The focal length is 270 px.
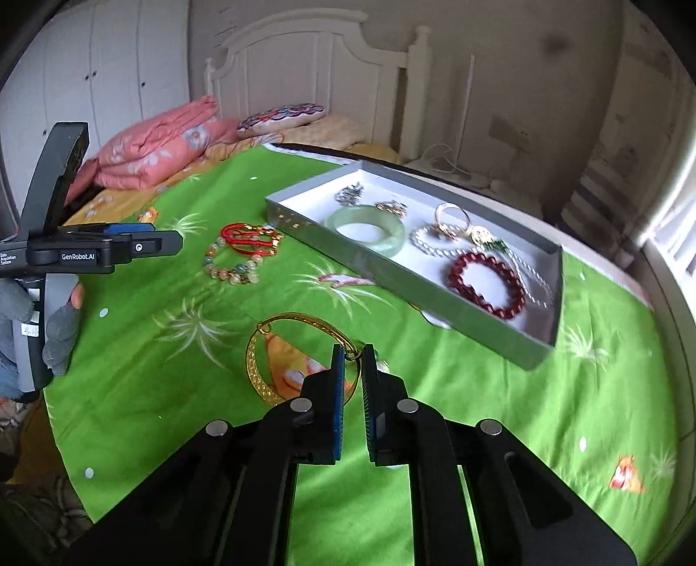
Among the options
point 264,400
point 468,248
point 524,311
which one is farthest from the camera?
point 468,248

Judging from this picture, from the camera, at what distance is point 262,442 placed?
57mm

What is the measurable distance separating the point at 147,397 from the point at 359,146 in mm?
1059

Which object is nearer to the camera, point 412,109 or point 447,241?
point 447,241

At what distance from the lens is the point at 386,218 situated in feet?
0.86

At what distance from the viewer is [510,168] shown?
80.1 cm

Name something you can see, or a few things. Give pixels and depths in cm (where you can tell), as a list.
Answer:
- jade bangle (370, 227)
- gold bangle (266, 366)
- dark red bead bracelet (487, 283)
- grey tray (405, 279): 19.6 cm

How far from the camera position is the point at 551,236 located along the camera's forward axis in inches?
12.34

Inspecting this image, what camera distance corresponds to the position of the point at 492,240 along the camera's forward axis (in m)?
0.27

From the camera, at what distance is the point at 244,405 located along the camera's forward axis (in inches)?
5.56

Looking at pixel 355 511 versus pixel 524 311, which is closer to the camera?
pixel 355 511

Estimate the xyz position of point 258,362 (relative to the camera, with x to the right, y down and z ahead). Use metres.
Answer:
(-0.060, 0.048, 0.164)

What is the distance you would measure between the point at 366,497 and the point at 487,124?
3.558ft

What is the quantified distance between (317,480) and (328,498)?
0.039 feet

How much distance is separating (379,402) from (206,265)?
213 mm

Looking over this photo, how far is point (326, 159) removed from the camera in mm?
440

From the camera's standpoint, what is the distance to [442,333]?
0.19m

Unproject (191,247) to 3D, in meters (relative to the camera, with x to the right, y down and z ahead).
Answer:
(-0.169, -0.044, 0.248)
